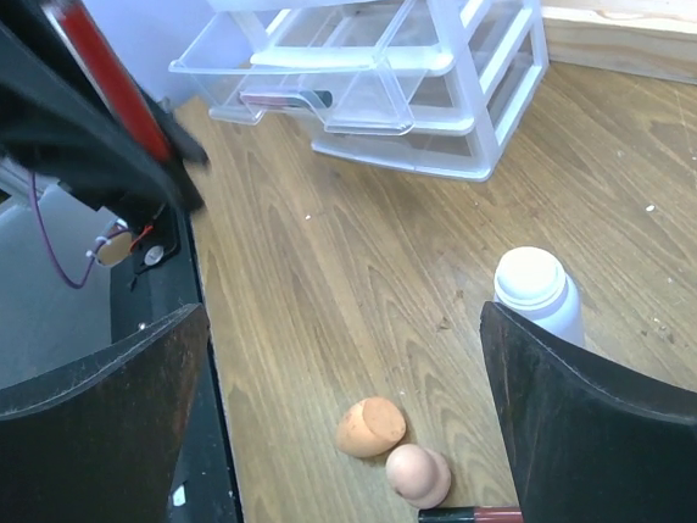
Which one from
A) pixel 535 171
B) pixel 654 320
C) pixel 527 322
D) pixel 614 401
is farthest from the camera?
pixel 535 171

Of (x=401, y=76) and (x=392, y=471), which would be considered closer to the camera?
(x=392, y=471)

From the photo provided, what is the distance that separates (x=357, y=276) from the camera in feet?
1.52

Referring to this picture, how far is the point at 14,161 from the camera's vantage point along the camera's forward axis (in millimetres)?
216

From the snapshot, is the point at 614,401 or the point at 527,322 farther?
the point at 527,322

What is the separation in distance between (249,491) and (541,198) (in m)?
0.35

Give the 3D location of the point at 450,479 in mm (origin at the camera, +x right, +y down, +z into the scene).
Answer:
(69, 148, 324)

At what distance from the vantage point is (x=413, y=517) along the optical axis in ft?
1.10

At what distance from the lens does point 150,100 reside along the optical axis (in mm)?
197

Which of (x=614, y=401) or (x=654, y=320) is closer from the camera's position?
(x=614, y=401)

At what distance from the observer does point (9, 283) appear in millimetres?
755

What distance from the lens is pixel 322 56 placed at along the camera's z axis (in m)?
0.43

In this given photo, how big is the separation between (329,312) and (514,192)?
0.20 metres

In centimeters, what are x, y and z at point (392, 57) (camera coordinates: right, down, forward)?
(3.5, -16.2, 37.6)

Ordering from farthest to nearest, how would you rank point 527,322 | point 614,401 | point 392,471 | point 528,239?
point 528,239 > point 392,471 > point 527,322 > point 614,401

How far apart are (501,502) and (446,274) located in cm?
18.3

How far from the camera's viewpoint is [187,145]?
0.670 ft

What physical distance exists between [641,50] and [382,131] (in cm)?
26.6

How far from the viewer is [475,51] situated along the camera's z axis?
394mm

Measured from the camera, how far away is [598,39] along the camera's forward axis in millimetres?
435

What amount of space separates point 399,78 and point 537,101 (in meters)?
0.18

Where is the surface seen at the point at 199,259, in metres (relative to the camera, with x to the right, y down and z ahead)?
(-0.181, -0.003, 0.585)

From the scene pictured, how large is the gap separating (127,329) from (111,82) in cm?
45.9
